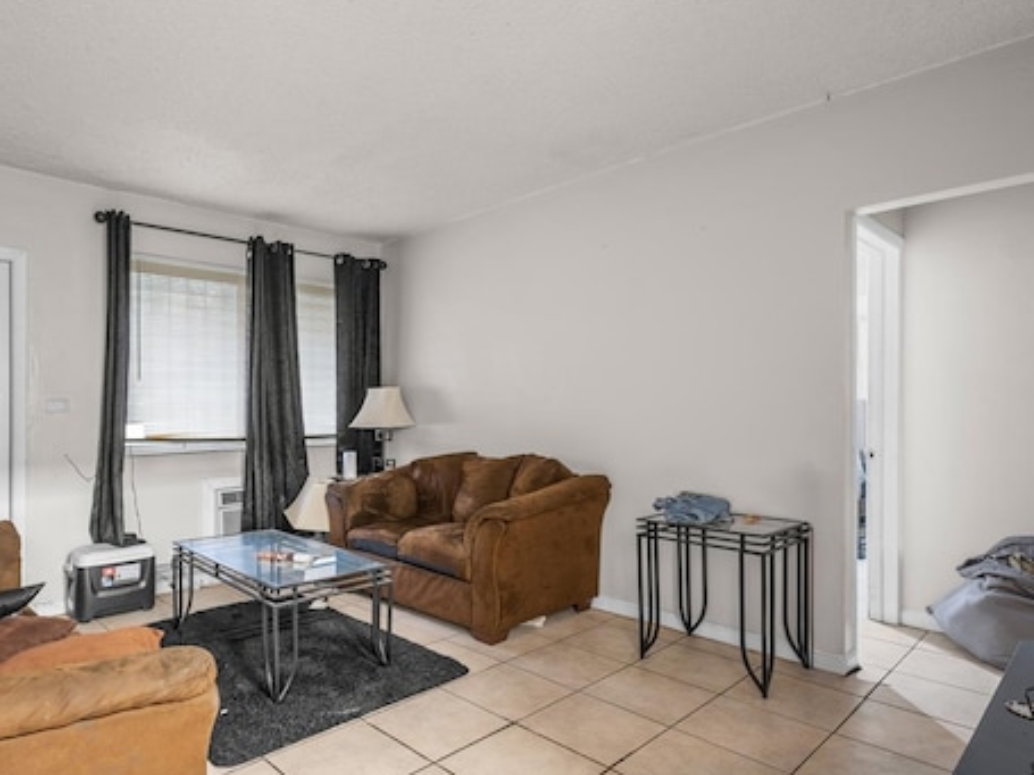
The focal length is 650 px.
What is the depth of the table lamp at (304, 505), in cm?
336.9
